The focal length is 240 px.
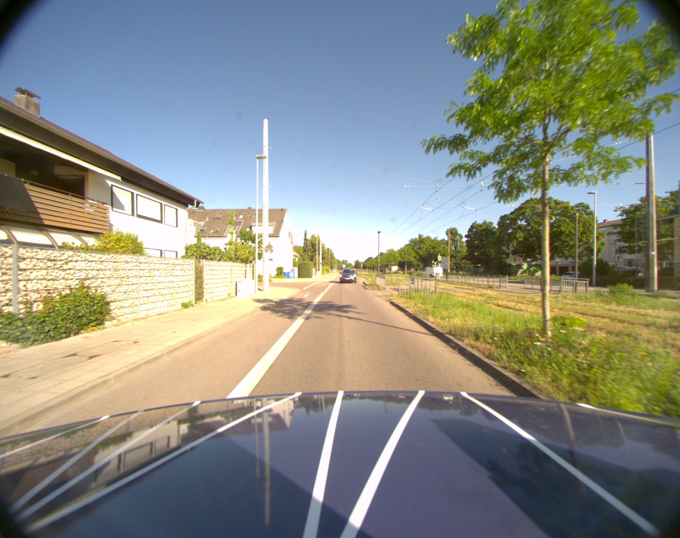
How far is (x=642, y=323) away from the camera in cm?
634

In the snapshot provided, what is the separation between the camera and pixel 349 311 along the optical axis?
902 centimetres

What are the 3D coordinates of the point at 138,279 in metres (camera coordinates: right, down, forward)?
(-5.84, 0.21, 6.89)

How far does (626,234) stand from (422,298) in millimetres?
49550

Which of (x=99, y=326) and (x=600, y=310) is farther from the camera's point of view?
(x=600, y=310)

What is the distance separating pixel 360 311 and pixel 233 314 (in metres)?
4.69

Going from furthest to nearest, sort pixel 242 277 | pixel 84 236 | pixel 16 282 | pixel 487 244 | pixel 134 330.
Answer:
pixel 487 244 > pixel 242 277 > pixel 84 236 > pixel 134 330 > pixel 16 282

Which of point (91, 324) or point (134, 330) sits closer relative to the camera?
point (91, 324)

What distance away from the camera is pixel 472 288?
1732 centimetres

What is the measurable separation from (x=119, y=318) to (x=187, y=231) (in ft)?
39.7

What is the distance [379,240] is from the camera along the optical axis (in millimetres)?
20380

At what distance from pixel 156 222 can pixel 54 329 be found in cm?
1124

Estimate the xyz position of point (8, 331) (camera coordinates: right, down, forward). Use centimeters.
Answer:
(-579, 104, 415)

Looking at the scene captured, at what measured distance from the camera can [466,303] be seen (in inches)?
363

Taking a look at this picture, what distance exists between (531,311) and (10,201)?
16.5 m

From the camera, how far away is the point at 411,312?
807cm

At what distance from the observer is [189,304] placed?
9.07 meters

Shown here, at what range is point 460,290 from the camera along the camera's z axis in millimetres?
16400

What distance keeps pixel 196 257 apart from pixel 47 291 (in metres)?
10.1

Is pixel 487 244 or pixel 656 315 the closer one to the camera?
pixel 656 315

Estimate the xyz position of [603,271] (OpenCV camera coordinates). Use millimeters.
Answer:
(26368, -6, 24005)

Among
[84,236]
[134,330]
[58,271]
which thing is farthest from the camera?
[84,236]

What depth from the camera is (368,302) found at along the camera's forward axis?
11.3 metres
